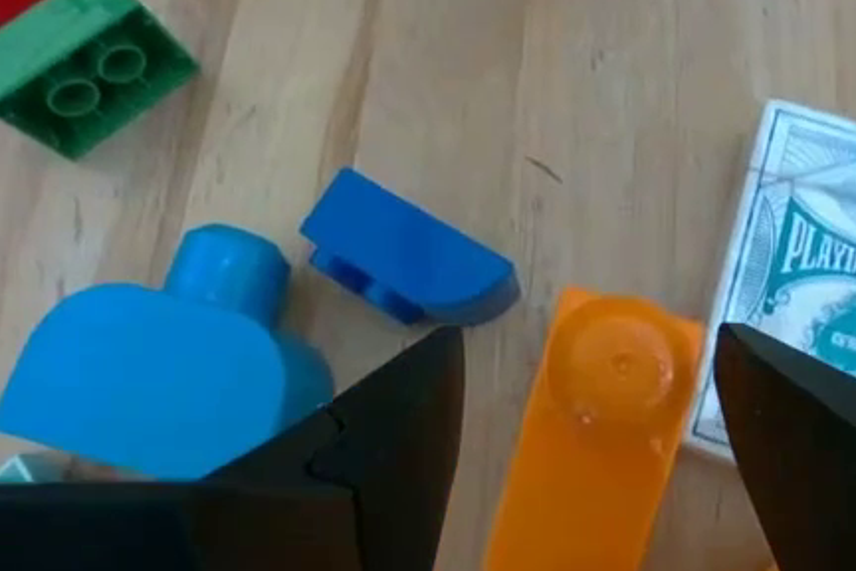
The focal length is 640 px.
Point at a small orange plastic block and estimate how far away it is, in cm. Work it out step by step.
Position in the image: (613, 387)
Edges: (521, 426), (671, 471)
Apparent size = √((671 − 521)² + (471 − 426)²) = 157 px
Physical size ≈ 3.0 cm
Distance from the camera = focal length × physical size / apparent size = 640 × 3.0 / 157 = 12.2 cm
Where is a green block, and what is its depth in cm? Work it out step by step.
Position in the image: (84, 60)
Edges: (1, 118), (151, 14)
Apparent size = √((151 − 1)² + (118 − 14)²) = 183 px
Physical size ≈ 4.8 cm
Distance from the camera = focal length × physical size / apparent size = 640 × 4.8 / 183 = 16.8 cm
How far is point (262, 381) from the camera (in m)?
0.139
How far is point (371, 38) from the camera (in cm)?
20.0
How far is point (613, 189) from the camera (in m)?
0.181
